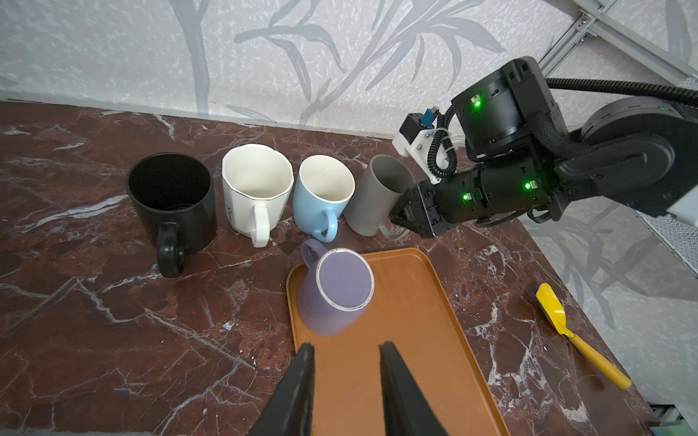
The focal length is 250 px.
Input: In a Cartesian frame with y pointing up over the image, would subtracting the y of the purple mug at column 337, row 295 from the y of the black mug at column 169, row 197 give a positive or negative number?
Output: positive
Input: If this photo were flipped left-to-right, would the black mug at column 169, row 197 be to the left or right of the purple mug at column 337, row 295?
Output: right
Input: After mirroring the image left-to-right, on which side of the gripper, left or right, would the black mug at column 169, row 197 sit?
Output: right
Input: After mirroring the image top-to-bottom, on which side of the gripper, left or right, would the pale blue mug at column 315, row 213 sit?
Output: left
